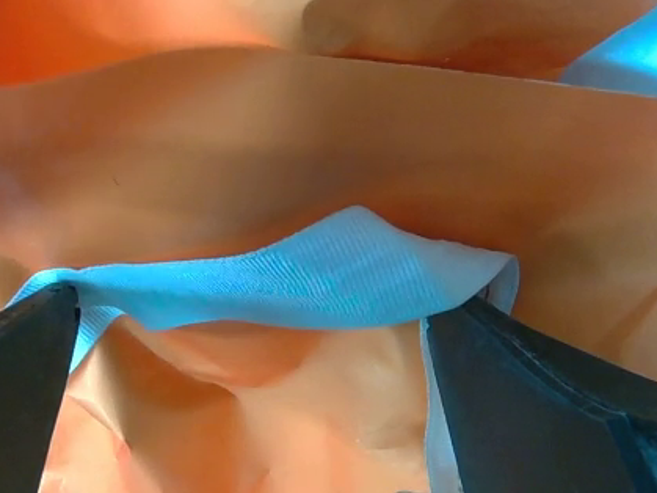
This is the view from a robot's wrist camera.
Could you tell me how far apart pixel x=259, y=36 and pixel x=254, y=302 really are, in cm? 5.7 centimeters
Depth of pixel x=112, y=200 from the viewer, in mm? 140 millimeters
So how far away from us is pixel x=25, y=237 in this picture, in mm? 144 millimeters
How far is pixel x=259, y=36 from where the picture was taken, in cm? 13.0 centimeters
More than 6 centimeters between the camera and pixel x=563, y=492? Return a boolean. True
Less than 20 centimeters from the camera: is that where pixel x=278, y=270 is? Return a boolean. True
